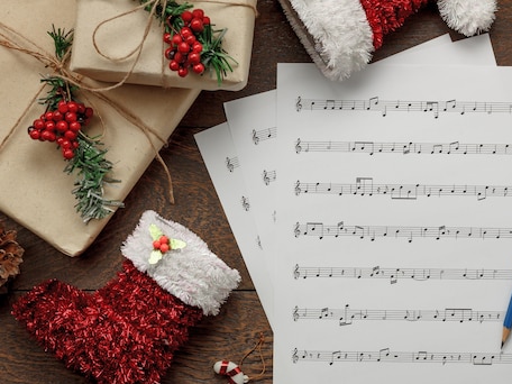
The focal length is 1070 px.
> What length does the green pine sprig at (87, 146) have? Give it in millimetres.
147
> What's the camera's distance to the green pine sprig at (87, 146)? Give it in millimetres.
797
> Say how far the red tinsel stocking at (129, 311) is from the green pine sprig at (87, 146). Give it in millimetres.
127
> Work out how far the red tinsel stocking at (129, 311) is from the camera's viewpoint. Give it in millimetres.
798
